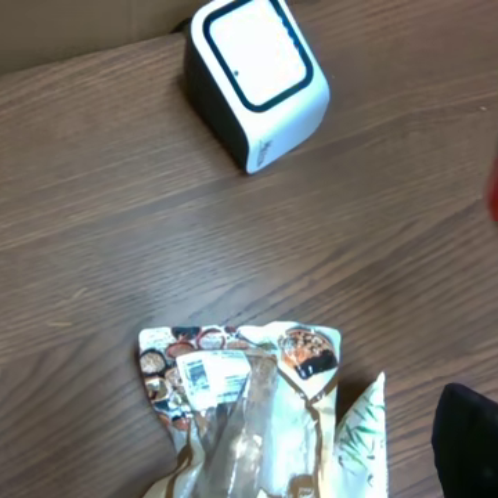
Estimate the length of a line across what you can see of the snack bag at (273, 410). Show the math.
True size: about 16.5 cm
Edges: (155, 410), (383, 410)
Size in pixels = 383 - 155 = 228 px
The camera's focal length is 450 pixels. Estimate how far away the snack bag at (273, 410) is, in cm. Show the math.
Depth = focal length * true size / size in pixels = 450 * 16.5 / 228 = 32.6 cm
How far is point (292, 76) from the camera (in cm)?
35.8
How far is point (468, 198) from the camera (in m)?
0.421
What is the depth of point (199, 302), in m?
0.370
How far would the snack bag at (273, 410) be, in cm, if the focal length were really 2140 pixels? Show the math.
Depth = focal length * true size / size in pixels = 2140 * 16.5 / 228 = 154.9 cm
